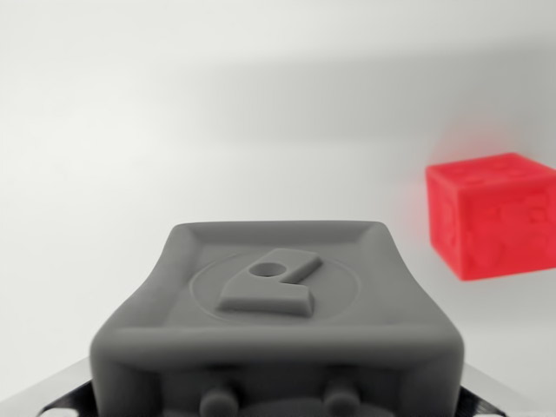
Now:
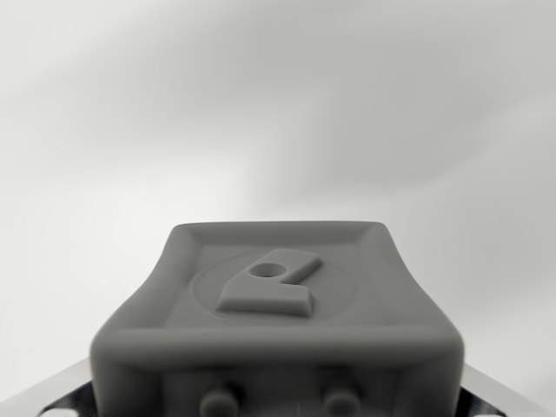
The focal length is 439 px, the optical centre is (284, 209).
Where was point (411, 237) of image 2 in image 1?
out of view
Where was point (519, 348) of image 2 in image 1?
[38, 311]
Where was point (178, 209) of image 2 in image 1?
out of view
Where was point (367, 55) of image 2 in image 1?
out of view
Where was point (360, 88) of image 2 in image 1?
out of view
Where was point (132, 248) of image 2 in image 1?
out of view
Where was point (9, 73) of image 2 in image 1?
out of view
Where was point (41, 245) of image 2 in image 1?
out of view
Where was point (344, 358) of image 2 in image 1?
on the gripper
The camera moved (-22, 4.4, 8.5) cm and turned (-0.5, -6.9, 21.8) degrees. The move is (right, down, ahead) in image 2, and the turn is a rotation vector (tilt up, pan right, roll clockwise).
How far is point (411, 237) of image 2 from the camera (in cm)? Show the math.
Same point in image 1: out of view, so can't triangulate
Depth by eye ≈ 21.9 cm
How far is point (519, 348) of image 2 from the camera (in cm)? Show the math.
Same point in image 1: (38, 311)
Lens distortion: small
Corrected for the turn = (38, 311) rotated by (0.5, 6.9, -21.8) degrees = (153, 372)
Disparity in x = 153 − 519 = -366 px
Pixels from centre = 153 − 284 = -131 px
Depth = (focal length × move right − pixels from centre × move ahead) / disparity = (439 × (-22) − (-131) × 8.5) / (-366) = (-9658 − (-1113.5)) / (-366) = -8544.5 / (-366) = 23.3 cm
